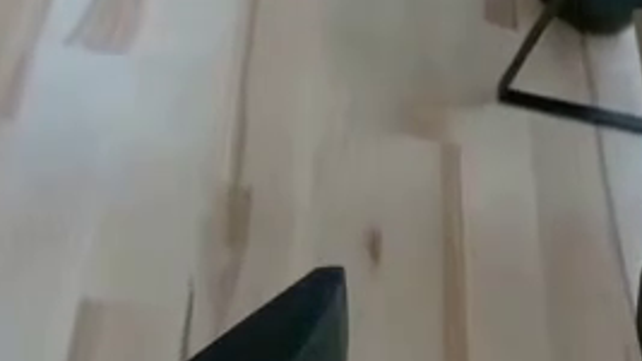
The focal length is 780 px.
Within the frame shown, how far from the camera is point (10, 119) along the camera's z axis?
380mm

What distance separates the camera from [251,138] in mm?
403

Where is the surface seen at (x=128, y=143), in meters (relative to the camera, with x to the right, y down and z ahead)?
(-0.089, -0.018, 0.386)

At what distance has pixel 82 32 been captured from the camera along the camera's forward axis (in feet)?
1.350

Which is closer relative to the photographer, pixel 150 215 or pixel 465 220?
pixel 150 215

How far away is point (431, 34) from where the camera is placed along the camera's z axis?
1.528ft

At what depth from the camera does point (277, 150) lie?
0.403 m

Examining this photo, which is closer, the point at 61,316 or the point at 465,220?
the point at 61,316

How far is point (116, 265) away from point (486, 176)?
19.5 centimetres

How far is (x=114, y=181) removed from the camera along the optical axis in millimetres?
375

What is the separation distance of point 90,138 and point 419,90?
17.6 cm

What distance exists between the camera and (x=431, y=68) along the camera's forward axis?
453 mm

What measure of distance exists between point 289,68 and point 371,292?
133mm

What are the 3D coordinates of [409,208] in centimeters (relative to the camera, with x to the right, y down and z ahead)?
(4.7, 1.4, 40.2)

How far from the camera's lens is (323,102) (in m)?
0.424

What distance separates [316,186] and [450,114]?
3.76 inches

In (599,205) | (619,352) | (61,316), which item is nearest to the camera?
(61,316)

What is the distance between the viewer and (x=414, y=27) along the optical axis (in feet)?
1.526

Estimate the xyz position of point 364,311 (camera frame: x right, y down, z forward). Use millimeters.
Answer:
(22, 61, 369)

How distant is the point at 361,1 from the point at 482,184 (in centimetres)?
13.4

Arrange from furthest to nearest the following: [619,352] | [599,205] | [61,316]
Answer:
1. [599,205]
2. [619,352]
3. [61,316]

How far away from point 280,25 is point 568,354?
23.6 cm
